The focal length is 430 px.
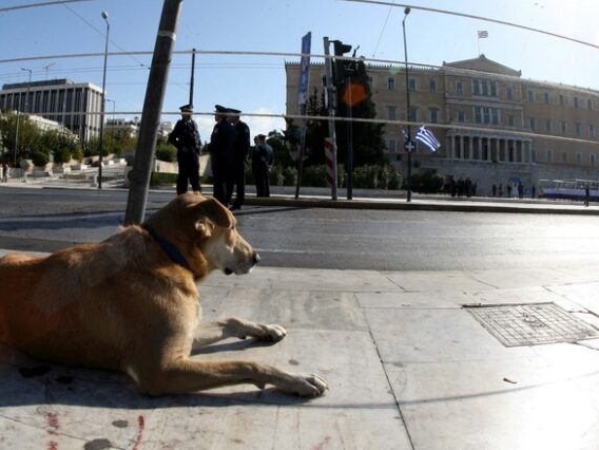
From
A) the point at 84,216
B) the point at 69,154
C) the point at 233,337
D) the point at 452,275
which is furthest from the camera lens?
the point at 69,154

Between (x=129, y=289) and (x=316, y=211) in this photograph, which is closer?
(x=129, y=289)

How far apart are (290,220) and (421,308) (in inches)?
253

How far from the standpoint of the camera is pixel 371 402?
208cm

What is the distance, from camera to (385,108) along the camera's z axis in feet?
244

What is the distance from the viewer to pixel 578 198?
41.2 meters

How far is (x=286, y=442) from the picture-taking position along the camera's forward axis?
1733 millimetres

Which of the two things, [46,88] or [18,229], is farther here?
[46,88]

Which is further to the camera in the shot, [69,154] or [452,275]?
[69,154]

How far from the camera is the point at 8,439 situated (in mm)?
1594

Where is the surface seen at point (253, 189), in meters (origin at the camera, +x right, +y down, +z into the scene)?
(-3.13, -2.40, 29.16)

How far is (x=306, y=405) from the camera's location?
6.64 feet

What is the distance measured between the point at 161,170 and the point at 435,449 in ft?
179

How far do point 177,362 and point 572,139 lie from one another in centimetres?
742

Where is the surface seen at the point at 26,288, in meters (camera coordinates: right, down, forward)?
(-1.38, 0.32, 2.14)

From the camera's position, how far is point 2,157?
197 ft

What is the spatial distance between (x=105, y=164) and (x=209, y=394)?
69744 millimetres

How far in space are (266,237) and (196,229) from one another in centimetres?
497

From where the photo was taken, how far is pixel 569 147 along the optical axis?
80393mm

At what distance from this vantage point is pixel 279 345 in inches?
107

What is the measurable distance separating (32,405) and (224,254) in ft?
3.91

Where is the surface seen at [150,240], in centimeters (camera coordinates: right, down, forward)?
(-81, 8, 231)

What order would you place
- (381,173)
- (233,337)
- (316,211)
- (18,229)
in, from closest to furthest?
(233,337) → (18,229) → (316,211) → (381,173)
